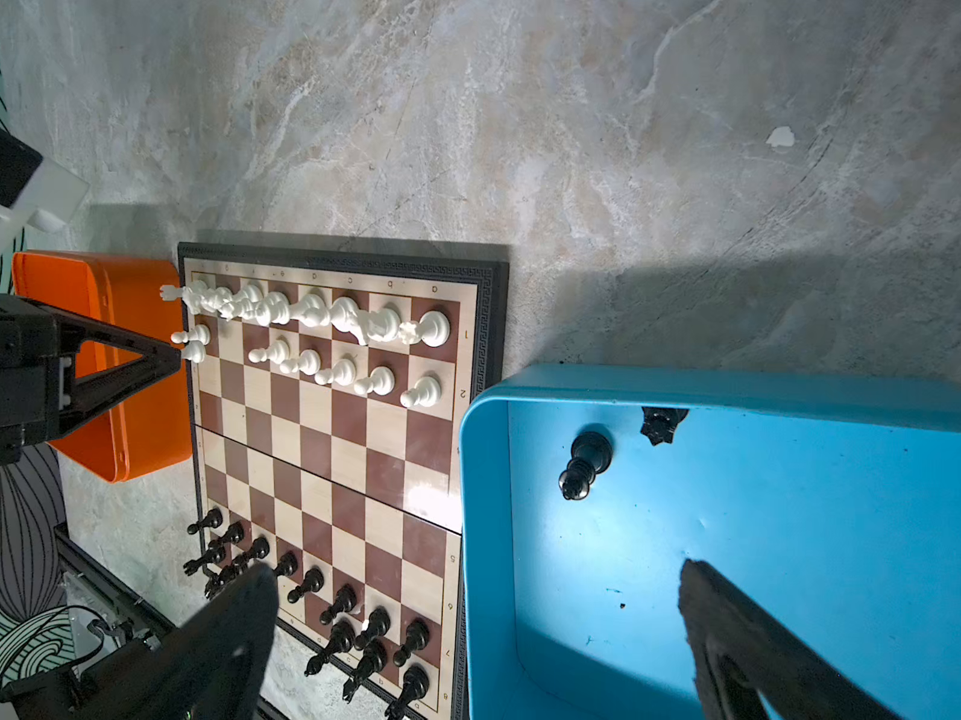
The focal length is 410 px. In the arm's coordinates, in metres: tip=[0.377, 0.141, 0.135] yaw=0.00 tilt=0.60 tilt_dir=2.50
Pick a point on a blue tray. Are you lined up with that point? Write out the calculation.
Blue tray: pixel (854, 492)
Spot straight below the gripper: (587, 436)
Error right in the image ≈ 0.101 m
Error up in the image ≈ -0.008 m
Image right, in the arm's axes = (cos(yaw), sin(yaw)) = (cos(0.00), sin(0.00)) = (1.000, 0.000)
Image up, in the arm's axes = (-sin(yaw), cos(yaw)) = (0.000, 1.000)
Move = error right × image right + error up × image up = 0.101 × (1.000, 0.000) + (-0.008) × (0.000, 1.000) = (0.101, -0.008) m
New position = tip + move = (0.377, 0.141) + (0.101, -0.008) = (0.478, 0.133) m
Length of the move = √(0.101² + (-0.008)²) = 0.101 m
Lined up (within 0.02 m)? 0.101 ≥ 0.02, so no
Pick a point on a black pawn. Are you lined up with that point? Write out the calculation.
Black pawn: pixel (340, 640)
Spot straight below the gripper: (587, 436)
Error right in the image ≈ -0.164 m
Error up in the image ≈ -0.163 m
Image right, in the arm's axes = (cos(yaw), sin(yaw)) = (cos(0.00), sin(0.00)) = (1.000, 0.000)
Image up, in the arm's axes = (-sin(yaw), cos(yaw)) = (0.000, 1.000)
Move = error right × image right + error up × image up = -0.164 × (1.000, 0.000) + (-0.163) × (0.000, 1.000) = (-0.164, -0.163) m
New position = tip + move = (0.377, 0.141) + (-0.164, -0.163) = (0.213, -0.022) m
Length of the move = √((-0.164)² + (-0.163)²) = 0.231 m
Lined up (within 0.02 m)? 0.231 ≥ 0.02, so no
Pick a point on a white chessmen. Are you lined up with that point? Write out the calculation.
White chessmen: pixel (424, 394)
Spot straight below the gripper: (587, 436)
Error right in the image ≈ -0.086 m
Error up in the image ≈ 0.012 m
Image right, in the arm's axes = (cos(yaw), sin(yaw)) = (cos(0.00), sin(0.00)) = (1.000, 0.000)
Image up, in the arm's axes = (-sin(yaw), cos(yaw)) = (0.000, 1.000)
Move = error right × image right + error up × image up = -0.086 × (1.000, 0.000) + 0.012 × (0.000, 1.000) = (-0.086, 0.012) m
New position = tip + move = (0.377, 0.141) + (-0.086, 0.012) = (0.291, 0.153) m
Length of the move = √((-0.086)² + 0.012²) = 0.087 m
Lined up (within 0.02 m)? 0.087 ≥ 0.02, so no
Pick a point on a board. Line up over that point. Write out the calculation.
Board: pixel (332, 470)
Spot straight below the gripper: (587, 436)
Error right in the image ≈ -0.171 m
Error up in the image ≈ -0.048 m
Image right, in the arm's axes = (cos(yaw), sin(yaw)) = (cos(0.00), sin(0.00)) = (1.000, 0.000)
Image up, in the arm's axes = (-sin(yaw), cos(yaw)) = (0.000, 1.000)
Move = error right × image right + error up × image up = -0.171 × (1.000, 0.000) + (-0.048) × (0.000, 1.000) = (-0.171, -0.048) m
New position = tip + move = (0.377, 0.141) + (-0.171, -0.048) = (0.206, 0.093) m
Length of the move = √((-0.171)² + (-0.048)²) = 0.178 m
Lined up before moving (within 0.02 m)? 0.178 ≥ 0.02, so no
